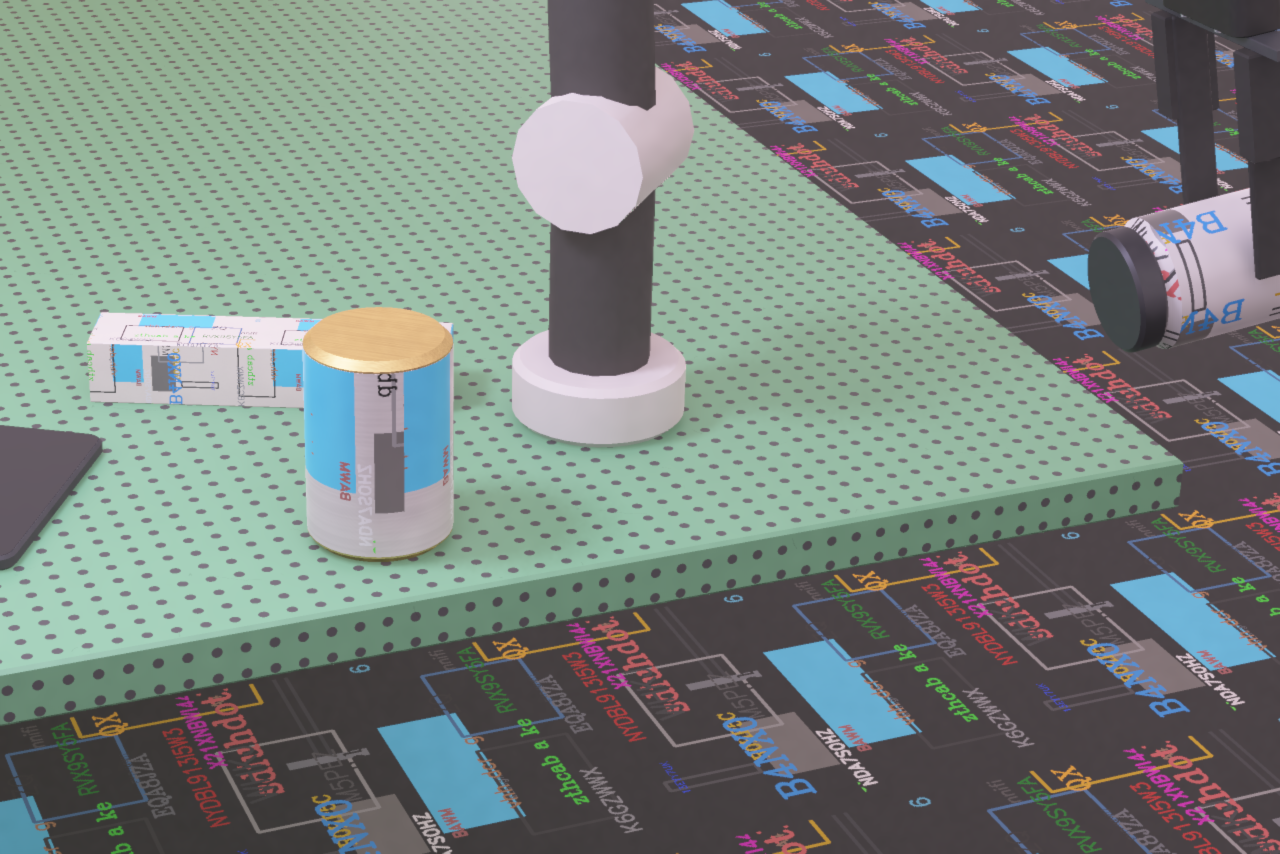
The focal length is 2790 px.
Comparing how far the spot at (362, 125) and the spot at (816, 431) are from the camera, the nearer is the spot at (816, 431).
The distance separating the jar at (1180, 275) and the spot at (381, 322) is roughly 0.39 meters.
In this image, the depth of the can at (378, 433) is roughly 1.35 meters.
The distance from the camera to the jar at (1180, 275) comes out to 1.34 meters.
